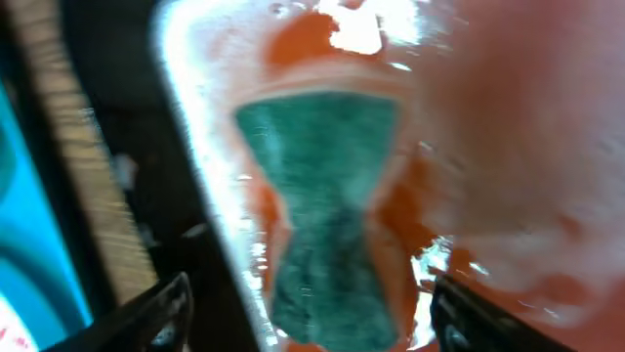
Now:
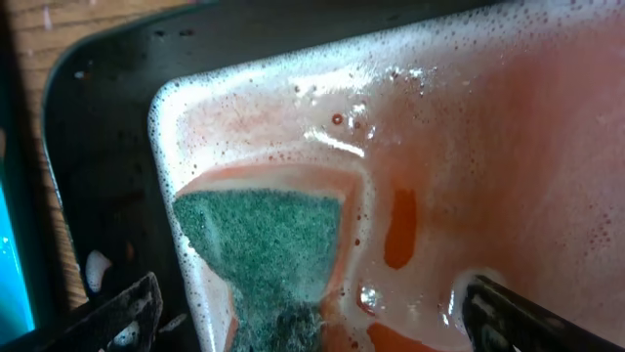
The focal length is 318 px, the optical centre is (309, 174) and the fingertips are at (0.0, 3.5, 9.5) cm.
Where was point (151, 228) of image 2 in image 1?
[164, 142]
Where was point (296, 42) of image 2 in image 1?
out of view
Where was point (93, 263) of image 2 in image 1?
[123, 164]
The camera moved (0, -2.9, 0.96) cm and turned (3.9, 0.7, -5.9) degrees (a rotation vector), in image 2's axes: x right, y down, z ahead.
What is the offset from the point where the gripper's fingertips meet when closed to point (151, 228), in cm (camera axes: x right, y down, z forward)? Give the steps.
In image 1: (164, 142)
Lens distortion: small
Corrected for the turn = (164, 142) rotated by (-3.9, -0.7, 5.9) degrees = (163, 149)
Disparity in y = 149 - 228 = -79 px
Pixels from centre = 149 - 174 = -25 px
Depth = (focal length × move down - pixels from centre × move ahead) / disparity = (318 × (-2.9) - (-25) × 0.96) / (-79) = (-922.2 - (-24)) / (-79) = -898.2 / (-79) = 11.4 cm
Right of the camera = (x - centre x) × depth / focal length = (151 - 309) × 11.4 / 318 = -5.7 cm
Down from the camera = (y - centre y) × depth / focal length = (228 - 174) × 11.4 / 318 = 1.9 cm
Offset = (right, down, depth) - fingertips = (-5.7, 1.9, 11.4) - (0.0, 3.5, 9.5) = (-5.7, -1.6, 1.9) cm
Between the fingers? no
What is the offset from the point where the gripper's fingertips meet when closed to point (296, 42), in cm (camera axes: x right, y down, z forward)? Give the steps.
In image 1: out of view, so can't triangulate
Depth by eye ≈ 8.9 cm
Right of the camera = (x - centre x) × depth / focal length = (296 - 309) × 8.9 / 318 = -0.4 cm
Down from the camera = (y - centre y) × depth / focal length = (42 - 174) × 8.9 / 318 = -3.7 cm
Offset = (right, down, depth) - fingertips = (-0.4, -3.7, 8.9) - (0.0, 3.5, 9.5) = (-0.4, -7.2, -0.6) cm
Between the fingers? no
